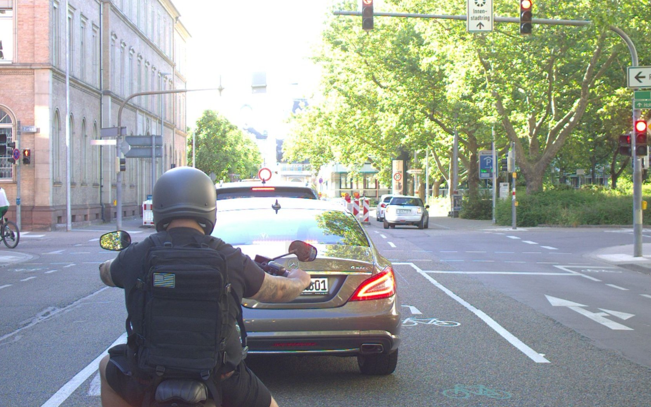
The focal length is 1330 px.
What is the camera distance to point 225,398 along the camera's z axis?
16.1 ft

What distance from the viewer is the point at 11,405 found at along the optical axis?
961 centimetres

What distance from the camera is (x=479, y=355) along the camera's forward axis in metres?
12.2

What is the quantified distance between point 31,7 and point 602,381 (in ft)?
133

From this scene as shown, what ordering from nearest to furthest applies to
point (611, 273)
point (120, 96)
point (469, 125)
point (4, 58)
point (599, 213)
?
1. point (611, 273)
2. point (4, 58)
3. point (599, 213)
4. point (120, 96)
5. point (469, 125)

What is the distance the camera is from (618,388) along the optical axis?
10.4 metres

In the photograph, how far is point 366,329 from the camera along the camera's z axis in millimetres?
9701

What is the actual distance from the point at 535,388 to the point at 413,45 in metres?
60.6

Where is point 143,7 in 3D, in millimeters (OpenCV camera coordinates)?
(-9554, -10170, 69662)

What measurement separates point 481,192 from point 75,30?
32.6 meters

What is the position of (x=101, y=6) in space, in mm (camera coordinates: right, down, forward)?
(-9662, -8444, 57213)

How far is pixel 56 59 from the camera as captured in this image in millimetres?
48162

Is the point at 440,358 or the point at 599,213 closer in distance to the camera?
the point at 440,358

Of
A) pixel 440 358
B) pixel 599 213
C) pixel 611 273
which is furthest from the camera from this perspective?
pixel 599 213

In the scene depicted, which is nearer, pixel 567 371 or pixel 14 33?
pixel 567 371

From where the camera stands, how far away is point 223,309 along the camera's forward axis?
193 inches

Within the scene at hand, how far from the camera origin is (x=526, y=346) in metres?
13.0

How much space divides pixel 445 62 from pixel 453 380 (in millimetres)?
50766

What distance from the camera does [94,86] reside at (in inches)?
2174

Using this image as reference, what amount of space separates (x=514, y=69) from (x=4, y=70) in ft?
85.7

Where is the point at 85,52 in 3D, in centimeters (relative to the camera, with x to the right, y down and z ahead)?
(-971, -608, 5375)

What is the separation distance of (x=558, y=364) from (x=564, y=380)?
92 centimetres
